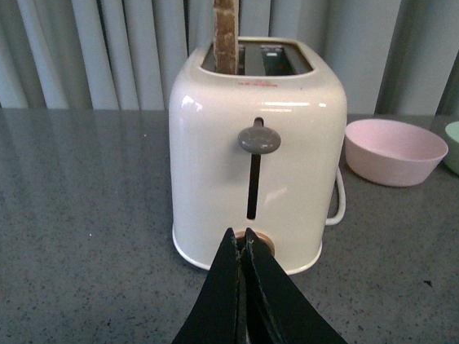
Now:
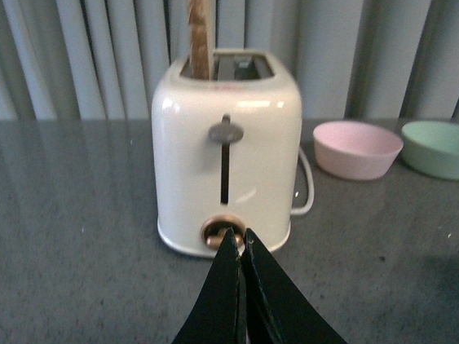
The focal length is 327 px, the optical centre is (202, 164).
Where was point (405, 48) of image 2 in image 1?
[449, 38]
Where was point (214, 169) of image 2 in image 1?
[241, 178]
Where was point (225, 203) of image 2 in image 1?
[252, 217]
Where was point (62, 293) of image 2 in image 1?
[65, 309]
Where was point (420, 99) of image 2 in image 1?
out of view
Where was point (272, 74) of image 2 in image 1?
[311, 69]
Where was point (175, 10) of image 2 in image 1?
out of view
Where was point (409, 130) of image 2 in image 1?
[454, 132]
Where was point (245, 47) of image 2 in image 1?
[271, 36]
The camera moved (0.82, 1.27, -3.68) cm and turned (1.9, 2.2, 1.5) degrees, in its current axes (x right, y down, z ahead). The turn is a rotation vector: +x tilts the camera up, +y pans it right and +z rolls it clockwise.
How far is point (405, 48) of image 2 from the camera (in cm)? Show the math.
In image 1: (449, 38)
Lens distortion: small
Without the rotation = (449, 38) rotated by (-1.9, -2.2, -1.5) degrees = (424, 48)
Parallax in x = 424 - 405 = 19 px
Pixels from centre = 424 - 202 = 222 px
Depth = (focal length * move right - pixels from centre * move ahead) / parallax = (327 * 0.82 - 222 * (-3.68)) / 19 = (268.14 - (-816.96)) / 19 = 1085.1 / 19 = 57.1 cm
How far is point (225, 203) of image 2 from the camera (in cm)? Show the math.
In image 1: (252, 217)
Lens distortion: small
Without the rotation = (252, 217) rotated by (-1.9, -2.2, -1.5) degrees = (241, 227)
Parallax in y = 227 - 203 = 24 px
Pixels from centre = 227 - 164 = 63 px
Depth = (focal length * move down - pixels from centre * move ahead) / parallax = (327 * 1.27 - 63 * (-3.68)) / 24 = (415.29 - (-231.84)) / 24 = 647.13 / 24 = 27.0 cm
